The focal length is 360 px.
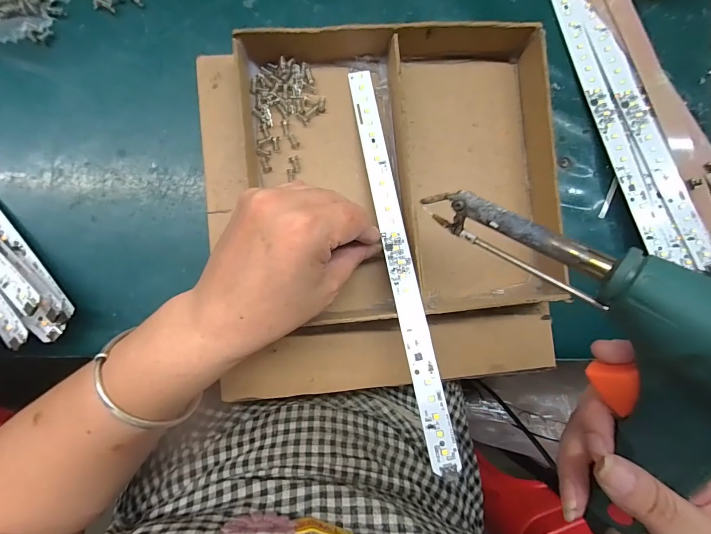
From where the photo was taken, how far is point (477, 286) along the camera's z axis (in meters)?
0.279

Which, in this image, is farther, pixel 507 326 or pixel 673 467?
pixel 507 326

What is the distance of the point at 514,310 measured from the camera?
11.06 inches

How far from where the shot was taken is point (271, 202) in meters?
0.179

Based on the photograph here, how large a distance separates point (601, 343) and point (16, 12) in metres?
0.446

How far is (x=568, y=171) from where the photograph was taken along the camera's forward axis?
0.981 ft

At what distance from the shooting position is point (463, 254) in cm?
27.5

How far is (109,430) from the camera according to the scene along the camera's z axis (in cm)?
20.4

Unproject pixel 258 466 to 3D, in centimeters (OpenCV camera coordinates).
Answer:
(-7.6, 15.7, 28.2)

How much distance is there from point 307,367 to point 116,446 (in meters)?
0.122

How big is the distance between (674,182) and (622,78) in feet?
0.314

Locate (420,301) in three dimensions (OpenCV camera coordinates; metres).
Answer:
(0.044, 0.023, 0.240)

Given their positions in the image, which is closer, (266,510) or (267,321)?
(267,321)

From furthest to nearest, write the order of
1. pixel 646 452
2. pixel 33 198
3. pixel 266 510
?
pixel 33 198
pixel 266 510
pixel 646 452

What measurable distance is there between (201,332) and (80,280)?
5.34 inches

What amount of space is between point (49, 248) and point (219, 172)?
132 millimetres

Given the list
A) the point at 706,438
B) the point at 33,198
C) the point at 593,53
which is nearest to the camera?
the point at 706,438

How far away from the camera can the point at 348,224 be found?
0.194m

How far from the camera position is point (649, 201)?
11.36 inches

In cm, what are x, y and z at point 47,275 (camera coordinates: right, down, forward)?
(-21.2, 0.6, 24.7)

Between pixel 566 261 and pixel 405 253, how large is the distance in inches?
4.03

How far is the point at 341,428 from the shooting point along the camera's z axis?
1.004 ft
